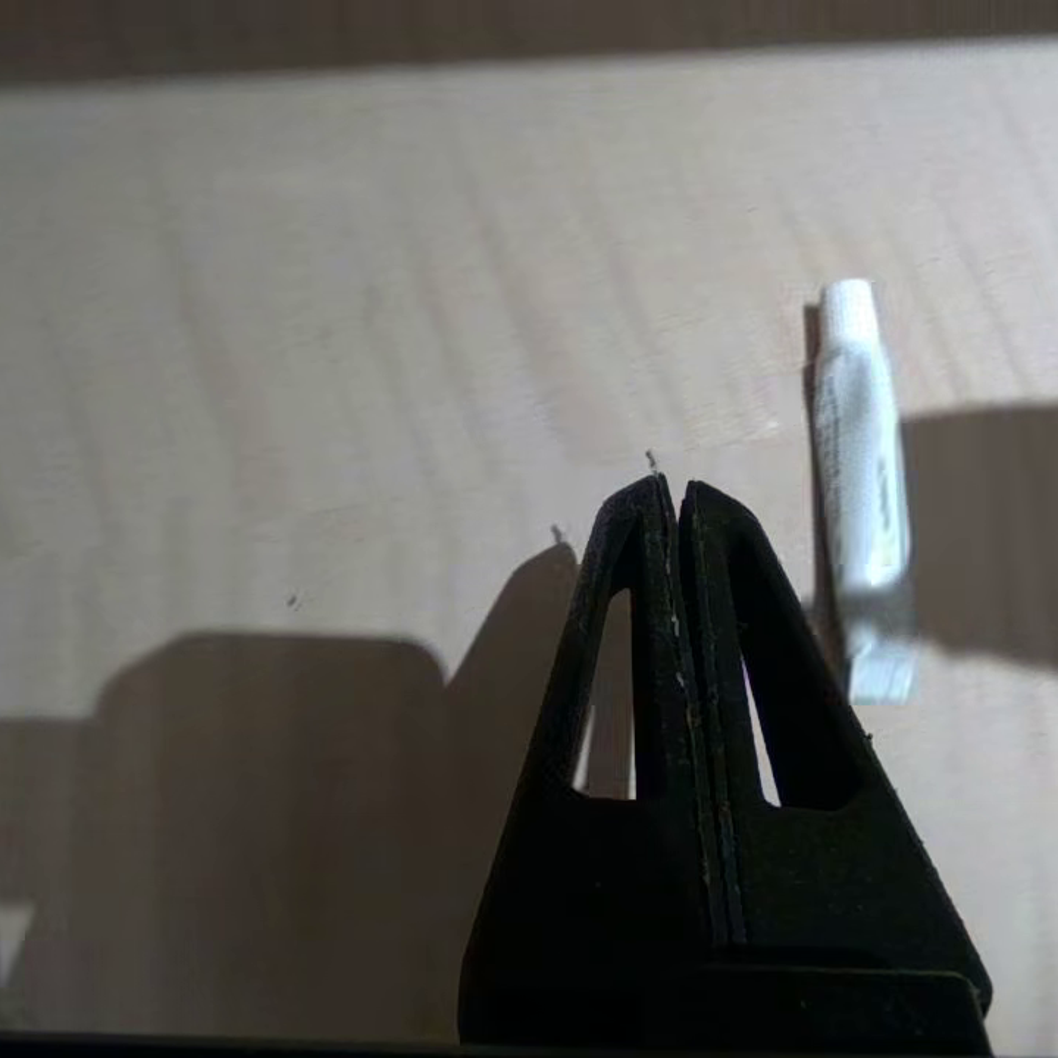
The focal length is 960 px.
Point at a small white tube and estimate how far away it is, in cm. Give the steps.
Pixel: (854, 394)
Endpoints: (842, 281), (881, 700)
Size in the image = √((881 − 842)² + (700 − 281)²) = 421 px
Real size ≈ 7.4 cm
Depth = focal length × real size / size in the image = 960 × 7.4 / 421 = 16.9 cm
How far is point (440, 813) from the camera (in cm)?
14.6
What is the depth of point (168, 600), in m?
0.144
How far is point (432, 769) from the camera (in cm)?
14.7
